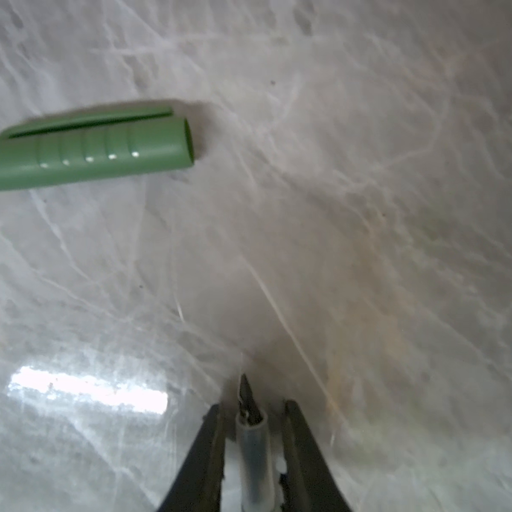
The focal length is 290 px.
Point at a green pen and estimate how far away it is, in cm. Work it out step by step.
Location: (89, 155)
Endpoints: (77, 114), (86, 180)
Apparent span = √((86 - 77)² + (180 - 114)²) = 67 px
Actual span ≈ 1.8 cm
Depth = focal length · actual span / apparent span = 290 · 1.8 / 67 = 7.8 cm
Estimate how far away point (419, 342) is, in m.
0.10
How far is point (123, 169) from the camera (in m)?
0.08
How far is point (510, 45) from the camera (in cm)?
8.5
